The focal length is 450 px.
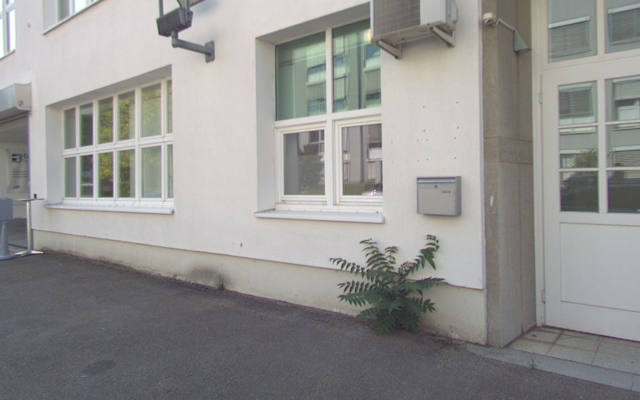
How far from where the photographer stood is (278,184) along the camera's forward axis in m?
5.62

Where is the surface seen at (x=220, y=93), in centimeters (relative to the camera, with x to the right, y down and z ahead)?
(-130, -136, 573)

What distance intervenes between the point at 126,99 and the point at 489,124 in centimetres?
697

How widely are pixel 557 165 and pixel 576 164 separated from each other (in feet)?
0.49

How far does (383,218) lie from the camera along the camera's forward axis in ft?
15.1

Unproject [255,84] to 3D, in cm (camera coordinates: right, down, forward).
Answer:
(-79, -135, 533)

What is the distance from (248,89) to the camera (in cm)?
540

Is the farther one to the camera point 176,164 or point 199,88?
point 176,164

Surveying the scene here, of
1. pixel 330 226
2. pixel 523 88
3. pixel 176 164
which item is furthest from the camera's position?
pixel 176 164

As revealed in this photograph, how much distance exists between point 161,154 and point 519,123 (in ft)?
18.1

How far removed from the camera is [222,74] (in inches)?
224

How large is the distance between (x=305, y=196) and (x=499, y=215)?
233cm

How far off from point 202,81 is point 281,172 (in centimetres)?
172

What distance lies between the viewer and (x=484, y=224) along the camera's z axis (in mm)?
3746

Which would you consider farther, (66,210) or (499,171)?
(66,210)

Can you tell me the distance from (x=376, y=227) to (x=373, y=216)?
0.28m

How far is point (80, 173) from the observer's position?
908 centimetres

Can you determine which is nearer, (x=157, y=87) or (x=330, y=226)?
(x=330, y=226)

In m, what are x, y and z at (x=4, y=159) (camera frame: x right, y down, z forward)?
(-10.80, -1.35, 14.81)

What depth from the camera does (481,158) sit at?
3742 mm

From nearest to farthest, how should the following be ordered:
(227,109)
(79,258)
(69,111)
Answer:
(227,109) < (79,258) < (69,111)

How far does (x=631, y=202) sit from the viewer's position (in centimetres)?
718

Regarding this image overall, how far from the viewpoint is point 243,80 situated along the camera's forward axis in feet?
17.9
